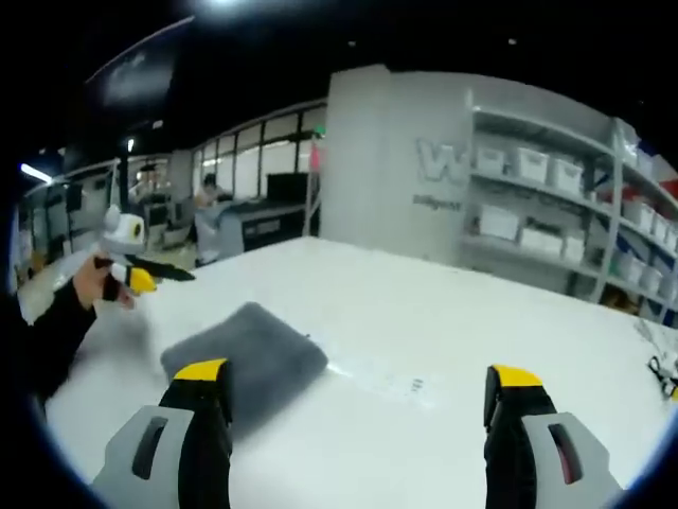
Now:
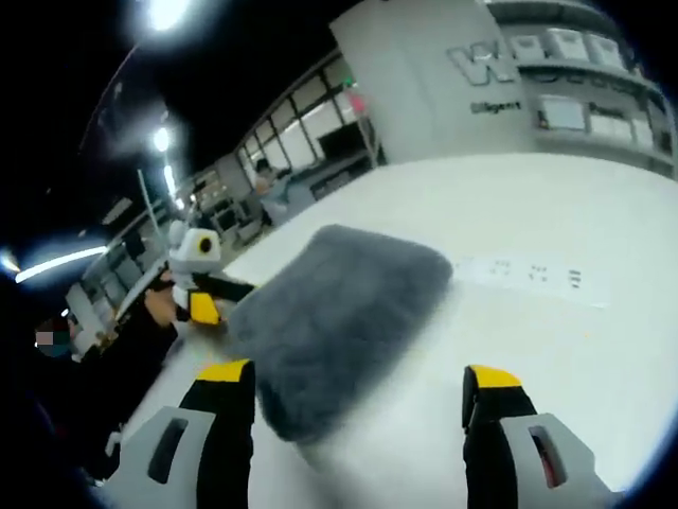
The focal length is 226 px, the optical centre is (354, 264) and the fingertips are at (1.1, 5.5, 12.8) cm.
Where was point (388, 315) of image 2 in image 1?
[278, 383]
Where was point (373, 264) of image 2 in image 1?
[276, 346]
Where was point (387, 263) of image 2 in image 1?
[285, 349]
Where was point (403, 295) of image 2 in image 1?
[290, 373]
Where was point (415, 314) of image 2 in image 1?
[294, 387]
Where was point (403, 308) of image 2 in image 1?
[288, 381]
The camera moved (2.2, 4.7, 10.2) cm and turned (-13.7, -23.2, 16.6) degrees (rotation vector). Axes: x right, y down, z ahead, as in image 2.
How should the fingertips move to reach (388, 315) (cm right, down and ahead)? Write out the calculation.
In image 1: (278, 383)
Lens distortion: too large to triangulate
Estimated depth ≈ 15.9 cm
Right of the camera ≈ 2.5 cm
Down from the camera ≈ 3.7 cm
From the fingertips = (right, down, depth) - fingertips = (2.5, 3.7, 15.9) - (1.1, 5.5, 12.8) = (1.4, -1.8, 3.1) cm
If I closed now, would that point be between the fingertips? no
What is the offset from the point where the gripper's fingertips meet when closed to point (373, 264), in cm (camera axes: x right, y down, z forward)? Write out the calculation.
In image 1: (276, 346)
Lens distortion: too large to triangulate
Estimated depth ≈ 19.9 cm
Right of the camera = (x - centre x) · depth / focal length = (373 - 354) · 19.9 / 226 = 1.7 cm
Down from the camera = (y - centre y) · depth / focal length = (264 - 264) · 19.9 / 226 = 0.0 cm
From the fingertips = (right, down, depth) - fingertips = (1.7, 0.0, 19.9) - (1.1, 5.5, 12.8) = (0.6, -5.5, 7.1) cm
If I closed now, would that point be between the fingertips? no
